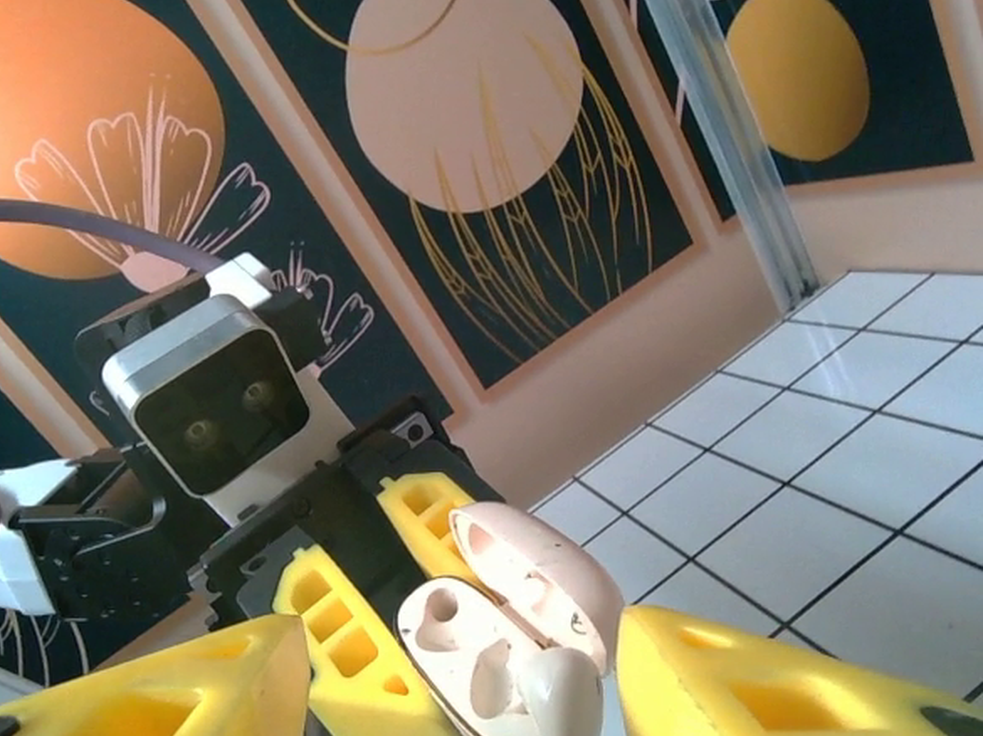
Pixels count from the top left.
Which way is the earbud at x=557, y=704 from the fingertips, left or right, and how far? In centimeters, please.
Right by 1.9 cm
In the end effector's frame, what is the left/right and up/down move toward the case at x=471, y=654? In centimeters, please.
Right by 0.3 cm, then down by 3.8 cm
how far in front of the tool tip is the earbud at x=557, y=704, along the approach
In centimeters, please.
1.7 cm
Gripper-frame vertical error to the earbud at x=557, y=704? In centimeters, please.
Down by 3.3 cm
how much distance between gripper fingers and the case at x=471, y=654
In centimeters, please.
5.1 cm
